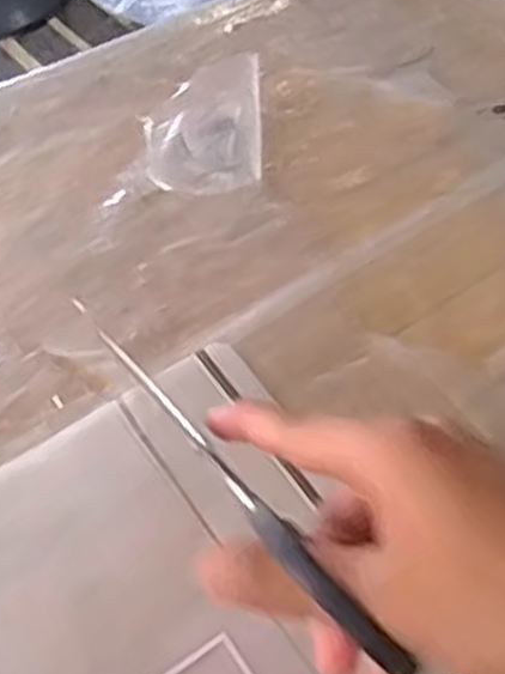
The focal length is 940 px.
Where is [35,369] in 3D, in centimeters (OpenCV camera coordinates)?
(-10.3, 1.5, 45.1)

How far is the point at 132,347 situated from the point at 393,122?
231 millimetres

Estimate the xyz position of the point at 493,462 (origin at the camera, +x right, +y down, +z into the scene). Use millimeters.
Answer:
(72, 36, 297)

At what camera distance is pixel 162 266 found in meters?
0.492

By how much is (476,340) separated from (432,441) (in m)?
0.174

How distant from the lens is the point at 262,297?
47.8 centimetres

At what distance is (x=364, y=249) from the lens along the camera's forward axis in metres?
0.497

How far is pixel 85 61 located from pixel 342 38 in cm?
18.0

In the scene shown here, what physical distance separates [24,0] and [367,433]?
7.092 feet

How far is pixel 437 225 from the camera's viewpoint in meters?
0.508

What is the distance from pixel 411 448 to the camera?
0.297 meters

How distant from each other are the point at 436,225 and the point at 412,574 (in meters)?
0.259

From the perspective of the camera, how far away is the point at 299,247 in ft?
1.639

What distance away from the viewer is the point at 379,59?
62.0 centimetres

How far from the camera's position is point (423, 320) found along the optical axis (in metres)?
0.468

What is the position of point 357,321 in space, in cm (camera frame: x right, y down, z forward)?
(5.1, -0.9, 46.9)

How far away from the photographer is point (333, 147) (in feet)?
1.833
